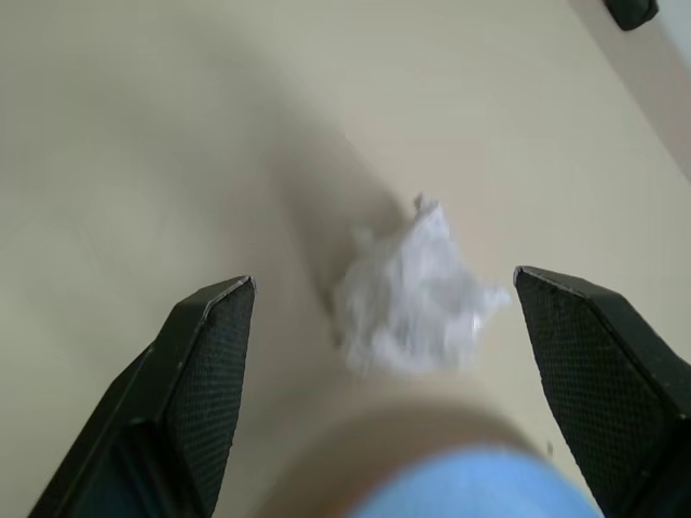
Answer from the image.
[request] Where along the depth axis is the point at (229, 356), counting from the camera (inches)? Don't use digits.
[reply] Three inches.
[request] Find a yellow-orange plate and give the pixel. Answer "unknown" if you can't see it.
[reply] unknown
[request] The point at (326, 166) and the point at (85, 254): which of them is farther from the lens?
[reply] The point at (326, 166).
